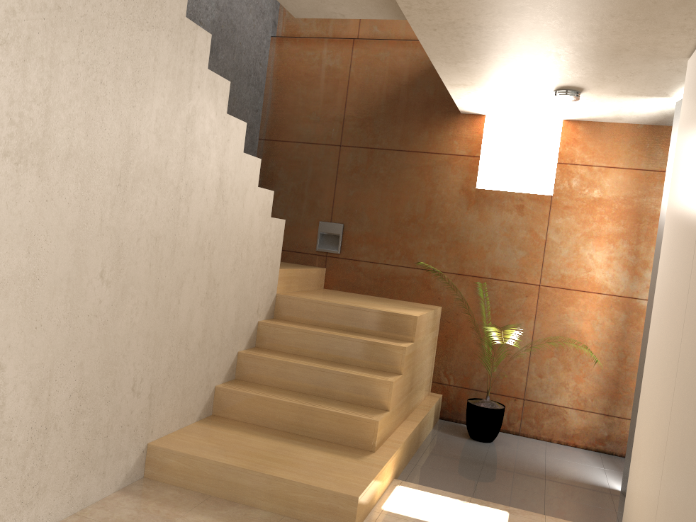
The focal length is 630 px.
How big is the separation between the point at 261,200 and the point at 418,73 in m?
2.00

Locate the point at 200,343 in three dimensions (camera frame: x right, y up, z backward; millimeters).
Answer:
(-852, -478, -3629)

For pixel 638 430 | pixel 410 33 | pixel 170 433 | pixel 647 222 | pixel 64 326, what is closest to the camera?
pixel 64 326

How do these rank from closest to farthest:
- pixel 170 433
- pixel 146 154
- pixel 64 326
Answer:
pixel 64 326, pixel 146 154, pixel 170 433

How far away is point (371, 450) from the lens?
11.7ft

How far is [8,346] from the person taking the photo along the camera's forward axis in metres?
2.32

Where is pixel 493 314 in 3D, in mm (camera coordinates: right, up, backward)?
(1176, -429, -5071)

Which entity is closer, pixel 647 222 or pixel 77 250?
pixel 77 250

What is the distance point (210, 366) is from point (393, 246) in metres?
2.10

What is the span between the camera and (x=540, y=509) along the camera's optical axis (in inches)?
140

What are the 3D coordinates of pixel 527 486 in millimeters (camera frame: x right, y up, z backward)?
(1118, -1403, -3909)

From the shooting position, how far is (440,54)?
3.67 m

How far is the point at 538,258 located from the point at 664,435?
8.25 ft

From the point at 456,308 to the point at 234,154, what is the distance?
236 centimetres

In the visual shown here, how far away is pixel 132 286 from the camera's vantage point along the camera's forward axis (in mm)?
2963

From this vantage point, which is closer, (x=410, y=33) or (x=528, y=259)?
(x=528, y=259)

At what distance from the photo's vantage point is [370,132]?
17.7ft

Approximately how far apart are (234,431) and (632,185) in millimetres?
3407

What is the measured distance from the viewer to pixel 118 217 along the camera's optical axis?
2807 millimetres

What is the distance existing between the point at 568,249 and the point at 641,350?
45.0 inches

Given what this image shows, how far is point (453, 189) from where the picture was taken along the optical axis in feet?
17.0

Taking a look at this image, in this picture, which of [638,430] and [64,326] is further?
[638,430]

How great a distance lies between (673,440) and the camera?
7.88ft
